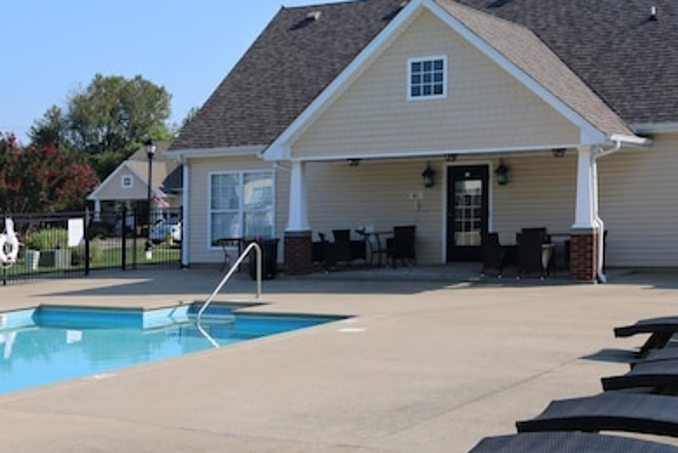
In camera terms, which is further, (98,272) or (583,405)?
(98,272)

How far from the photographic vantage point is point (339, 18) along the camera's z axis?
27.6 meters

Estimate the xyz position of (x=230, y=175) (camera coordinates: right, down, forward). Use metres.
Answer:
(-2.70, -1.28, 25.01)

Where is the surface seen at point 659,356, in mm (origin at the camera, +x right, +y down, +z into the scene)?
(2301, 932, 7254)

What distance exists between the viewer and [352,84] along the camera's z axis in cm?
2086

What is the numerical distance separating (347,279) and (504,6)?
9.25 metres

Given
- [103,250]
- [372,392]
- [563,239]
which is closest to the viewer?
[372,392]

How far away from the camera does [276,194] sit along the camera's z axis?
959 inches

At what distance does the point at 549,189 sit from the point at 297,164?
5.45 m

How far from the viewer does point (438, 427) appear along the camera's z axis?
676 centimetres

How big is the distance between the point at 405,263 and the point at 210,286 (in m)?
5.21

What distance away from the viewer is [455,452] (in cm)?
606

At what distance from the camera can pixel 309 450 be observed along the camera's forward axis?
6.19 metres

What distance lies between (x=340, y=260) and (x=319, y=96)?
3568mm

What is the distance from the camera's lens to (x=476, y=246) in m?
22.5

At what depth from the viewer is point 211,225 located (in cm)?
2528

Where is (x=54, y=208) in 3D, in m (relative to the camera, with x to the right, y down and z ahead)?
(-11.56, -0.74, 40.57)

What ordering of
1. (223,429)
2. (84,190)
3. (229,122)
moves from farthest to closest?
(84,190) → (229,122) → (223,429)

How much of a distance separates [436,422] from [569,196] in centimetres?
1521

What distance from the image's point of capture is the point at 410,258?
22.6 metres

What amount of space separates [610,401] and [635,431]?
0.47 meters

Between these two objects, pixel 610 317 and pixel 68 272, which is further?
pixel 68 272
